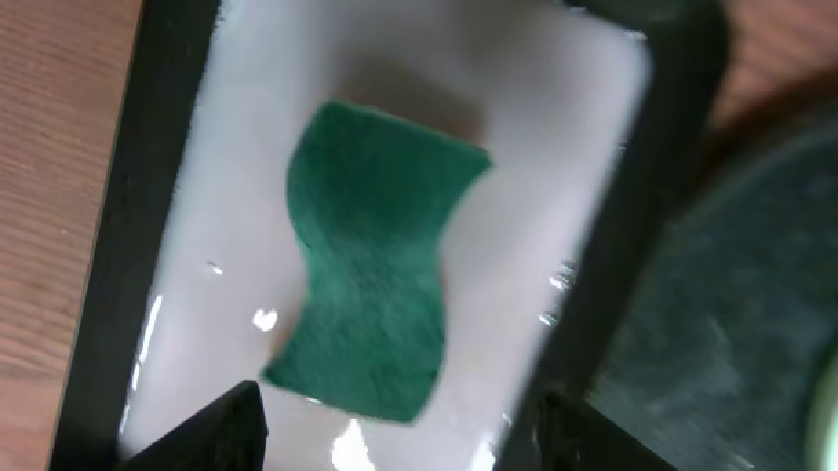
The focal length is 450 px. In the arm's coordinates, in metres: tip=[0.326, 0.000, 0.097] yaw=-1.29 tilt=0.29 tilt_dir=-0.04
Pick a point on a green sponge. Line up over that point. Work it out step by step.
Green sponge: pixel (370, 276)
Where the gripper would land: (379, 301)
Gap right in the picture ≈ -0.004 m
Gap up in the picture ≈ 0.011 m
Picture right, in the arm's axes = (cos(yaw), sin(yaw)) = (cos(-1.29), sin(-1.29)) = (0.277, -0.961)
Picture up, in the arm's axes = (-sin(yaw), cos(yaw)) = (0.961, 0.277)
Move = gap right · picture right + gap up · picture up = -0.004 · (0.277, -0.961) + 0.011 · (0.961, 0.277) = (0.009, 0.007) m
Target = tip + move = (0.326, 0.000) + (0.009, 0.007) = (0.335, 0.007) m
Distance to move = √(0.009² + 0.007²) = 0.011 m
Lined up before moving (within 0.02 m)? 0.011 < 0.02, so yes
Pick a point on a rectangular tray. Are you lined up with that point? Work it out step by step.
Rectangular tray: pixel (109, 276)
Where the gripper would land: (379, 301)
Gap right in the picture ≈ -0.095 m
Gap up in the picture ≈ 0.012 m
Picture right, in the arm's axes = (cos(yaw), sin(yaw)) = (cos(-1.29), sin(-1.29)) = (0.277, -0.961)
Picture up, in the arm's axes = (-sin(yaw), cos(yaw)) = (0.961, 0.277)
Move = gap right · picture right + gap up · picture up = -0.095 · (0.277, -0.961) + 0.012 · (0.961, 0.277) = (-0.015, 0.095) m
Target = tip + move = (0.326, 0.000) + (-0.015, 0.095) = (0.311, 0.095) m
Distance to move = √((-0.015)² + 0.095²) = 0.096 m
Lined up (within 0.02 m)? 0.096 ≥ 0.02, so no
